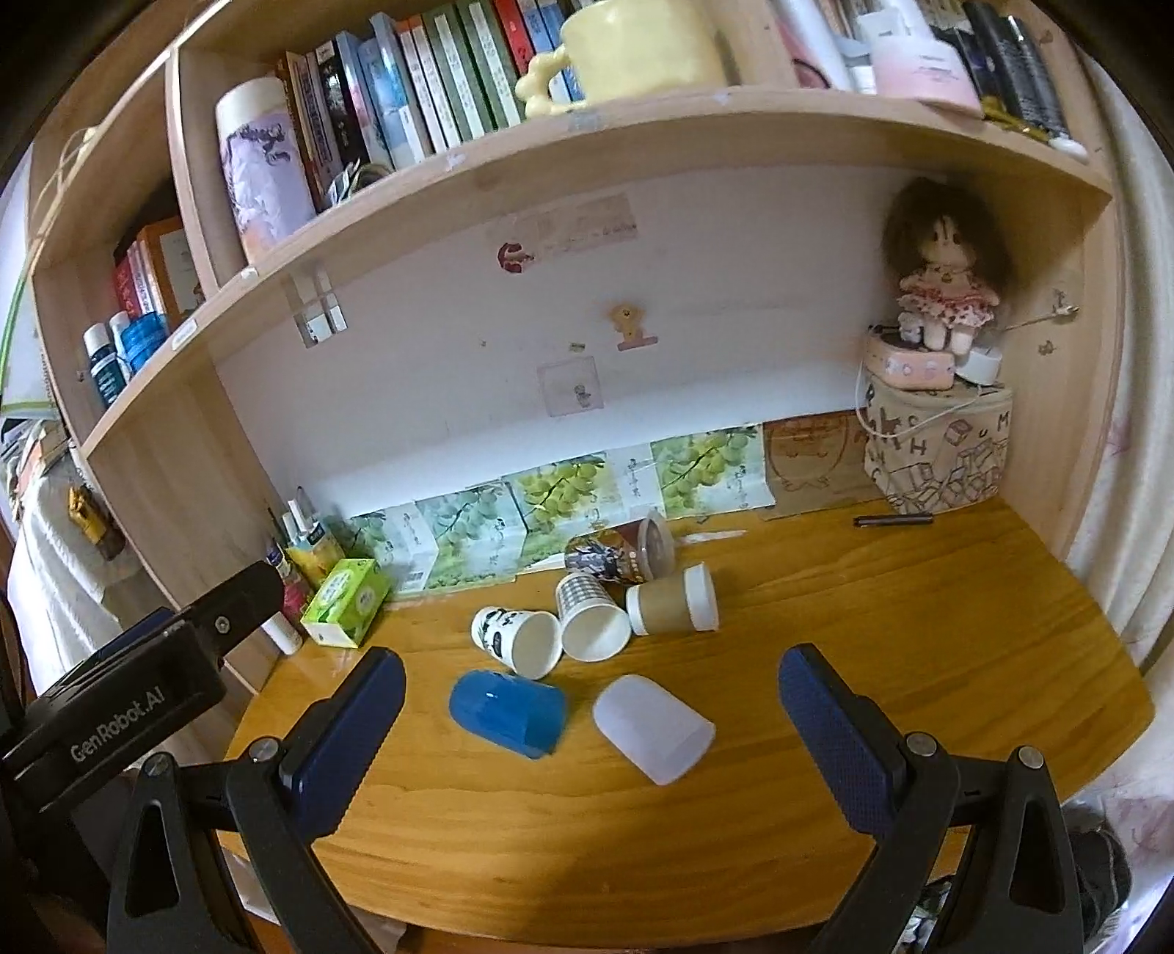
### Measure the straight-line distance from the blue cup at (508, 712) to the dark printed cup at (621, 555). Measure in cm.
20.1 cm

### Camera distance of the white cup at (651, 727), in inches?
Roughly 12.4 in.

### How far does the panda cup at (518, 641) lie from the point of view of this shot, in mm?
About 414 mm.

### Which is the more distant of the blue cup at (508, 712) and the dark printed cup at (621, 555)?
My answer is the dark printed cup.

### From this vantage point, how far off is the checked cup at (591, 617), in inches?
16.6 in.

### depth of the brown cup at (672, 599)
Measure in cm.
I'd estimate 41.6 cm.

